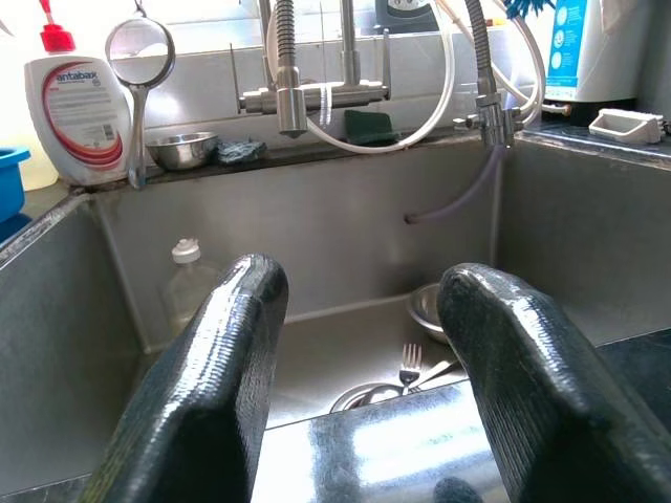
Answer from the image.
Range to point column 209, row 256?
Options: 98.7 cm | 347.6 cm | 52.6 cm | 185.2 cm
=> 52.6 cm
How far away does point column 37, row 60 sit from the point where this was shot?
Options: 19.2 cm | 41.7 cm
=> 41.7 cm
Can you measure point column 467, row 365 to point column 209, row 256?
Options: 76.9 cm | 29.5 cm | 124.2 cm | 47.6 cm
=> 47.6 cm
Point column 467, row 365 — depth?
Options: 2.2 cm | 4.4 cm | 18.9 cm | 9.1 cm
=> 9.1 cm
Which sits closer to the camera, point column 581, row 242 or point column 505, row 94, in this frame?
Options: point column 581, row 242 | point column 505, row 94
=> point column 581, row 242
